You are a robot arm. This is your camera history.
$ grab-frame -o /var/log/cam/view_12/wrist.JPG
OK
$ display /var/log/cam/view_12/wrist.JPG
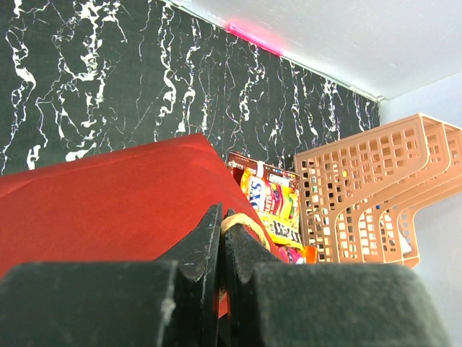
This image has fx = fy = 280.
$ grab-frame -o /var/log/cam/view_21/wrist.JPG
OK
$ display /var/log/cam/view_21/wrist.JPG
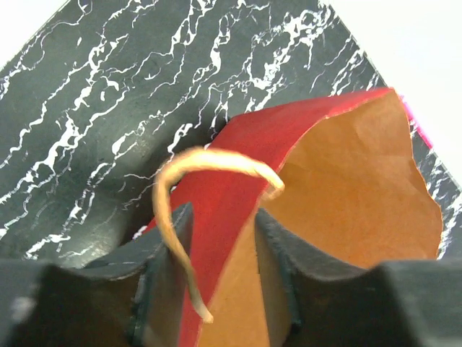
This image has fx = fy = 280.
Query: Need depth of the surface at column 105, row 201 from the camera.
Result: 36.9cm
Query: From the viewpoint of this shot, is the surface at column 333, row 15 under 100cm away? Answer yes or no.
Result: Yes
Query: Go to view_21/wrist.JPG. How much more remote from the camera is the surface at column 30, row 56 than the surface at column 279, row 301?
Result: 24.2cm
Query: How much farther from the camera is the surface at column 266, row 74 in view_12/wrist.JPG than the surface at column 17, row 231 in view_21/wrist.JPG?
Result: 33.0cm
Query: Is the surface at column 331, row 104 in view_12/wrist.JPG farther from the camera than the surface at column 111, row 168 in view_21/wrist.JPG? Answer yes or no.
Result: Yes
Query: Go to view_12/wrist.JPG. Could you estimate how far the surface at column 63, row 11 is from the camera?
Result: 44.1cm
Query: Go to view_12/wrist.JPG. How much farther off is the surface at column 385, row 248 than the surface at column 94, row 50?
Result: 24.3cm
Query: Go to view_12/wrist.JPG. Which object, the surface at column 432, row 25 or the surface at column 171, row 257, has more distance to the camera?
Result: The surface at column 432, row 25
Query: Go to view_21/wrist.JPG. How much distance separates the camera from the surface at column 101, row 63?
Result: 35.4cm
